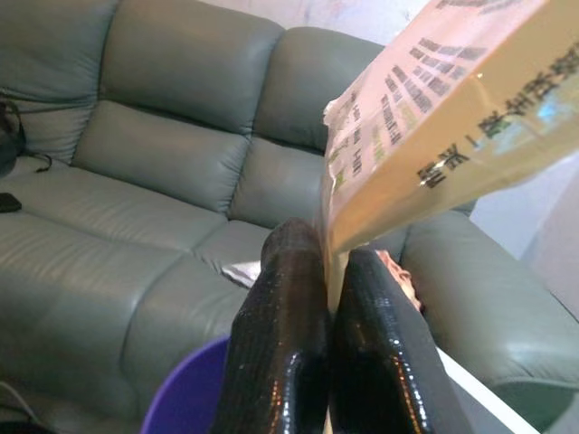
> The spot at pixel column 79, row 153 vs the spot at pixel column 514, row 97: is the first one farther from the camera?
yes
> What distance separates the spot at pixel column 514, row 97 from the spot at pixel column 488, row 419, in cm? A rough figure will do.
41 cm
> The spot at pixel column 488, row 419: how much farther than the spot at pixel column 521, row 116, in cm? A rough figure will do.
31 cm
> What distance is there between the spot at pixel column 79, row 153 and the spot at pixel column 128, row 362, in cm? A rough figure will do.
72 cm
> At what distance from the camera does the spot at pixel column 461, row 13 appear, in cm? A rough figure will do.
10 cm
